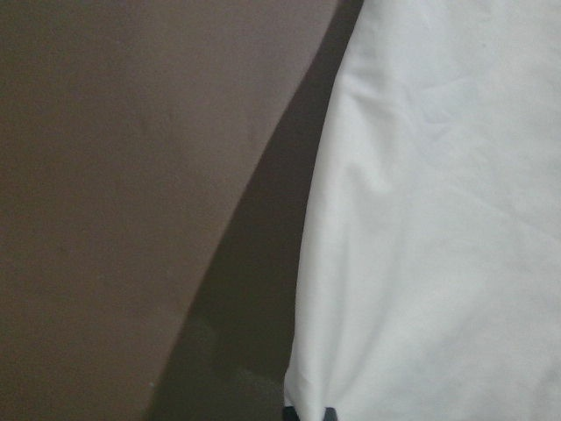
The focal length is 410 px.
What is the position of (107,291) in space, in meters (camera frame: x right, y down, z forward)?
(-0.079, 0.036, 0.187)

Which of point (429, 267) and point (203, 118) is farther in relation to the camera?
point (429, 267)

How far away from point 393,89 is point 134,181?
0.445ft

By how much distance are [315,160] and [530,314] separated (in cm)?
15.2

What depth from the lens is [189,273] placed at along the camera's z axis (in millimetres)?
194

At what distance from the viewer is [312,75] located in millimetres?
203

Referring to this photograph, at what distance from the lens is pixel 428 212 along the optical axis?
0.709 feet

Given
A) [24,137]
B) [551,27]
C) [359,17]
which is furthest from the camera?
[551,27]

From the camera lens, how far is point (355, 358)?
0.645ft

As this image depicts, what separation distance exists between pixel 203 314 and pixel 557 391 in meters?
0.205

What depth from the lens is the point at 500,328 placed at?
0.227 m

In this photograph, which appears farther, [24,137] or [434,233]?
[434,233]

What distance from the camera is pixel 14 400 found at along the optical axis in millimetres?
180

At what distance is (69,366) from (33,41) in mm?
146

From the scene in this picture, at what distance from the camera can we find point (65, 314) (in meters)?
0.183

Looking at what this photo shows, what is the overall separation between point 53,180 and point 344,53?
0.495 ft

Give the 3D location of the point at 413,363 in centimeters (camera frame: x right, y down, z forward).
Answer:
(6.9, 7.9, 21.3)

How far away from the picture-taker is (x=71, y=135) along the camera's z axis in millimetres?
182

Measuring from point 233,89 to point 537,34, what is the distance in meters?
0.174

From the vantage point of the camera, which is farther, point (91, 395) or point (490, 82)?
point (490, 82)

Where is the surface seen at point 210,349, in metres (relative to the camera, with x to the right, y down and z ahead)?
(-0.034, 0.066, 0.197)

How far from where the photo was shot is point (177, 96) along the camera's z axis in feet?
0.626

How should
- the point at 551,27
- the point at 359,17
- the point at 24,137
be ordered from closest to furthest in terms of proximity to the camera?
the point at 24,137 < the point at 359,17 < the point at 551,27
